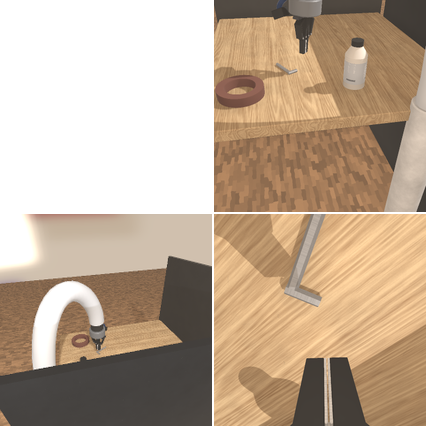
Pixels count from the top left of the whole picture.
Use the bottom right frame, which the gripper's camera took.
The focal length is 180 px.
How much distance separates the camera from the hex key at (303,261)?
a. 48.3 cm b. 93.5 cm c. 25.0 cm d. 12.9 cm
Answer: d
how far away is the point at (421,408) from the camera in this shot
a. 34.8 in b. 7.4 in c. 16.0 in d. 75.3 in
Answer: b
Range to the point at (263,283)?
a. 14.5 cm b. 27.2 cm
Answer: a
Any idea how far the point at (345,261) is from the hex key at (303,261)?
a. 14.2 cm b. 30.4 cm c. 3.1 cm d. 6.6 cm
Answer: c
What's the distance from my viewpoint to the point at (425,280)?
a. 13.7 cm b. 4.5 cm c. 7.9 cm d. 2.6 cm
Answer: a
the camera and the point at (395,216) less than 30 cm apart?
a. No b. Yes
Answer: b
